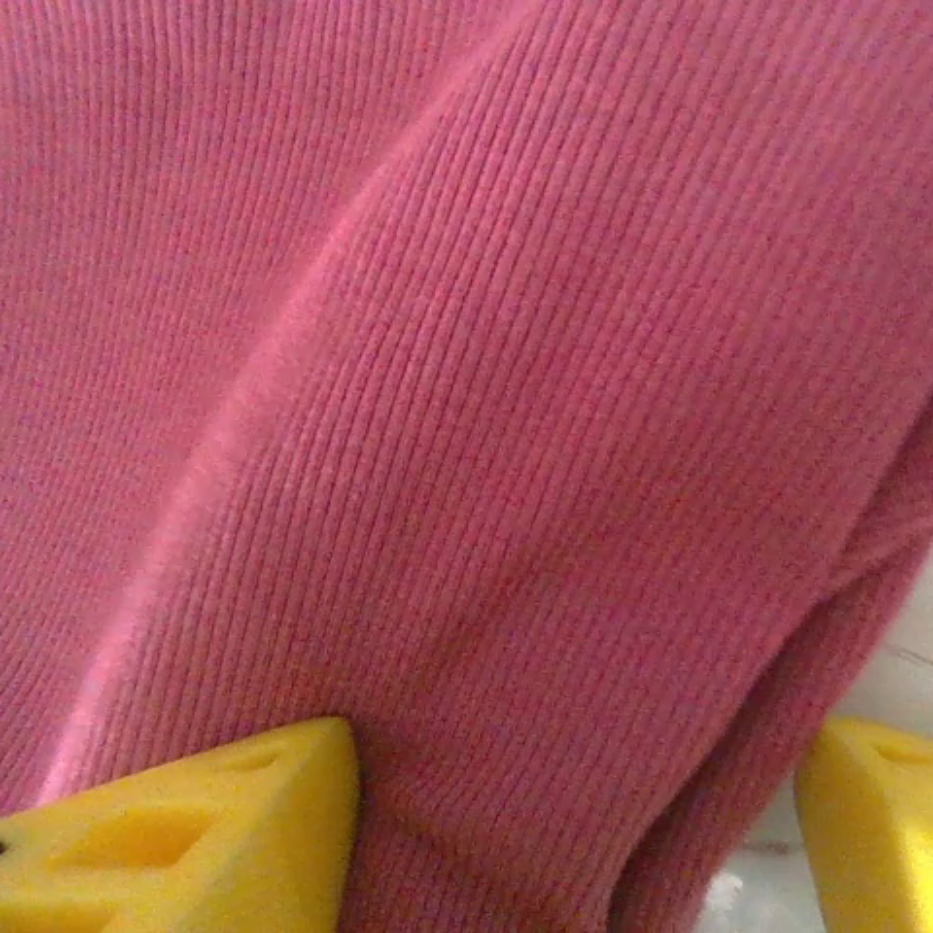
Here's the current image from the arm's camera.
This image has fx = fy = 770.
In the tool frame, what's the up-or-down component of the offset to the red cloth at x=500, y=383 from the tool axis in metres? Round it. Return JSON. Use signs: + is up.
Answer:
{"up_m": 0.04}
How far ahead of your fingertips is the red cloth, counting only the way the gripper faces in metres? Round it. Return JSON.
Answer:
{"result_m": 0.01}
